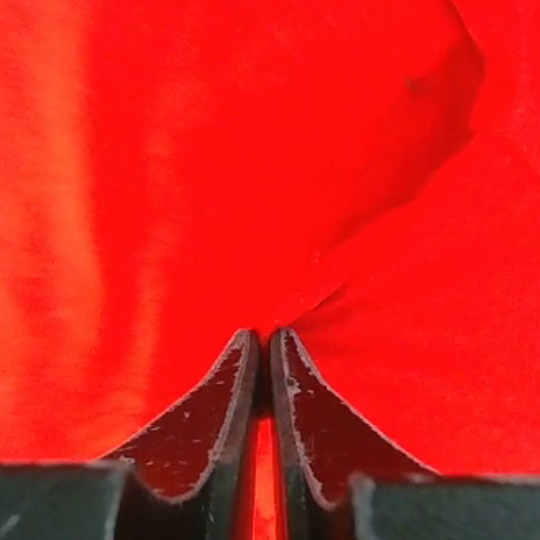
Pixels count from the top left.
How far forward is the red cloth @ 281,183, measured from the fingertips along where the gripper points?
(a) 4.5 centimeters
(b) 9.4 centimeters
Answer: (a)
